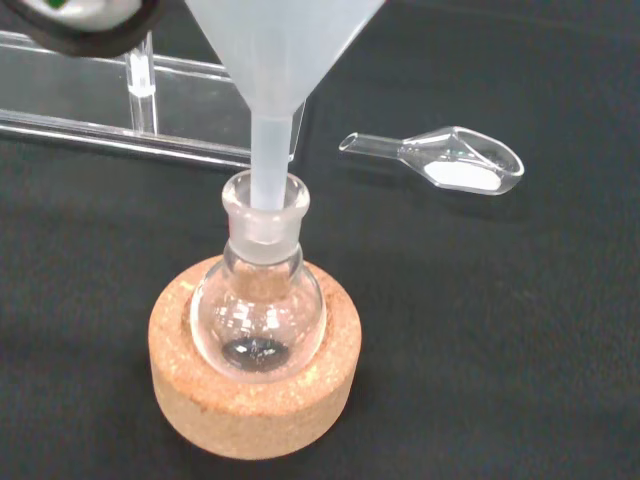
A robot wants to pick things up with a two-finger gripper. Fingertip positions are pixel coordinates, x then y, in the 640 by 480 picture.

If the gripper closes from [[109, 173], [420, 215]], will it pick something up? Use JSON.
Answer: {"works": true}

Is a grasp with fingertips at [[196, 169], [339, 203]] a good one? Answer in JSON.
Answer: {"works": true}

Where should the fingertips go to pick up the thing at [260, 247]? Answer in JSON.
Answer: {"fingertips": [[196, 168], [340, 202]]}

